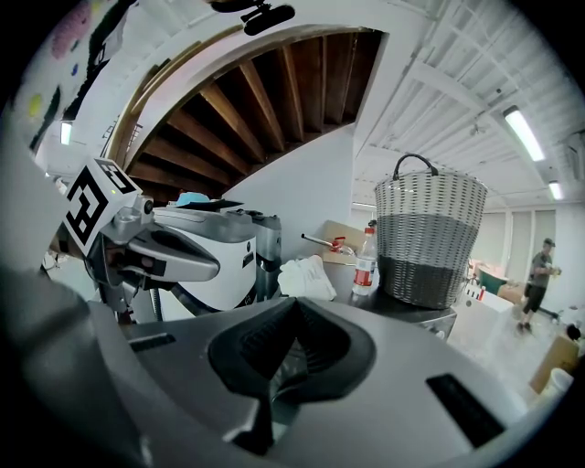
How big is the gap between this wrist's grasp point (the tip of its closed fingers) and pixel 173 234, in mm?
169

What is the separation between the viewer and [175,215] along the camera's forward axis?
44.1cm

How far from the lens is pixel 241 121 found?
973 millimetres

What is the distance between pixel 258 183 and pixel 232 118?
909 millimetres

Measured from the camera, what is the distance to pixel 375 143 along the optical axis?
80.19 inches

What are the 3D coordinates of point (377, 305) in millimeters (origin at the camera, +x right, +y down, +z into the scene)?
(244, 223, 349)

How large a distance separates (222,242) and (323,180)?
1517 mm

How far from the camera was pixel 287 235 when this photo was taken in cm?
178.6

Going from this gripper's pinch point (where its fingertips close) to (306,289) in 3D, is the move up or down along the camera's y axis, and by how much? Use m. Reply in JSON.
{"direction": "down", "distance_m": 0.102}

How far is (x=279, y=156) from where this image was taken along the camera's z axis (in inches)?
65.19

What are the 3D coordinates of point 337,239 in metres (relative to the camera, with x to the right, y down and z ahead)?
(0.373, 0.067, 1.190)

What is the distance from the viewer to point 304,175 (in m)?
1.68

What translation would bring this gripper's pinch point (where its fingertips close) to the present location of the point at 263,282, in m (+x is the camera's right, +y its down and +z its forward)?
(-0.285, 0.416, 1.085)

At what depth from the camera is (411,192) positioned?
33.5cm

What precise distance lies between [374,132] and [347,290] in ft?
6.65

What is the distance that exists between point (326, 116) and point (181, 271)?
2.01m

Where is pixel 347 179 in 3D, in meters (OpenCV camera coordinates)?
(0.682, -0.682, 1.678)

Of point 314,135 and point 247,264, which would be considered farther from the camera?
point 314,135

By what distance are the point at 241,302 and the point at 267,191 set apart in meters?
1.43

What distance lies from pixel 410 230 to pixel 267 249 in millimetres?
1085

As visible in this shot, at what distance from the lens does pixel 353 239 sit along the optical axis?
5.210 ft

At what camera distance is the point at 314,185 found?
5.551ft

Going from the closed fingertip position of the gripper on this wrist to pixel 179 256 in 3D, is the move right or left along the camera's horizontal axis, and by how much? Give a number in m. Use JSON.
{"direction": "left", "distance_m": 0.116}

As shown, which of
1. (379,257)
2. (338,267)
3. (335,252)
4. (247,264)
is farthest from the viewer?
(335,252)

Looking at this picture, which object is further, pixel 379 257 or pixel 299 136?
pixel 299 136

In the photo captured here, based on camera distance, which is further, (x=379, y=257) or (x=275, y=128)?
(x=275, y=128)

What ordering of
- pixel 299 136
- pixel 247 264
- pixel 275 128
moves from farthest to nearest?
pixel 299 136, pixel 275 128, pixel 247 264
